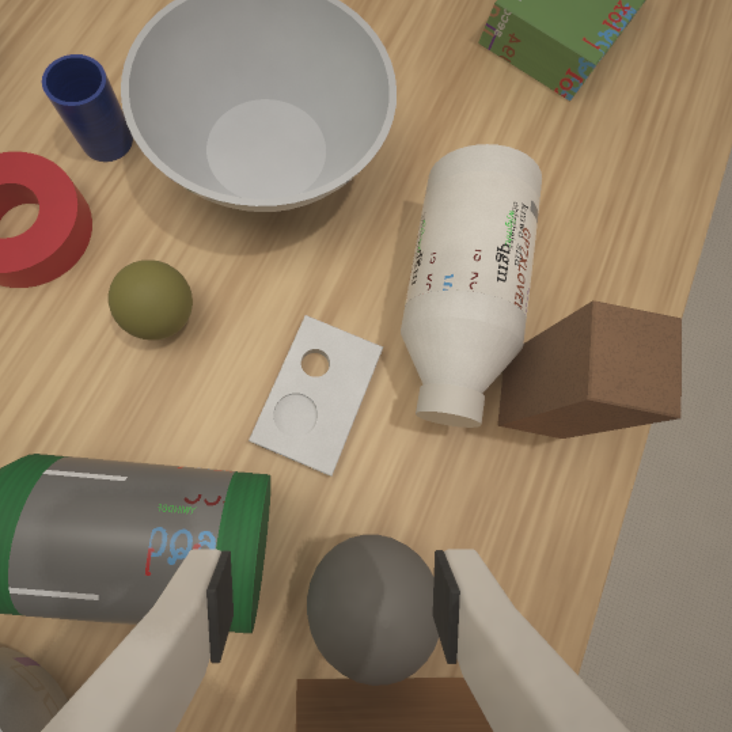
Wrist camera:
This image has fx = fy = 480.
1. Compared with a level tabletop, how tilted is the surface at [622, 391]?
0°.
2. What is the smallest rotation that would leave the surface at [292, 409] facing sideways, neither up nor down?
90°.
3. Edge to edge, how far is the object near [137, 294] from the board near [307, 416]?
5.3 centimetres.
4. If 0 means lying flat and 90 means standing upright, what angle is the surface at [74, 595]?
34°.
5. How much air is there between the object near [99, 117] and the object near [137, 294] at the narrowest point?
8.0 centimetres.
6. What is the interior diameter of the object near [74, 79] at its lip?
2.7 centimetres.
